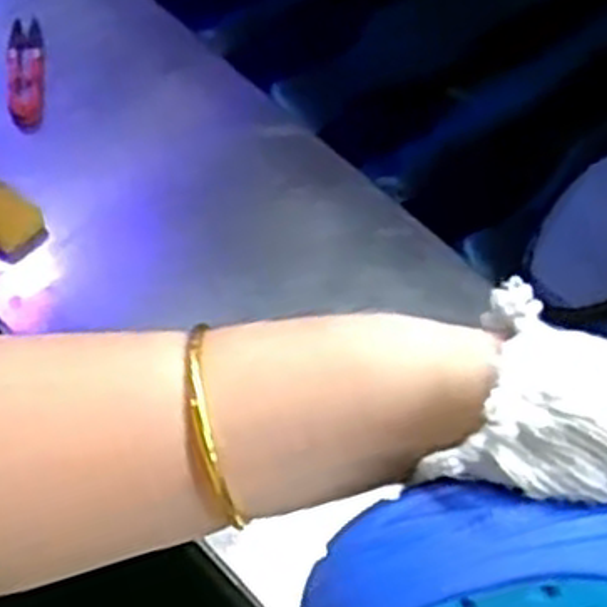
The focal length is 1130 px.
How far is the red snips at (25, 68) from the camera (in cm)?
75.9
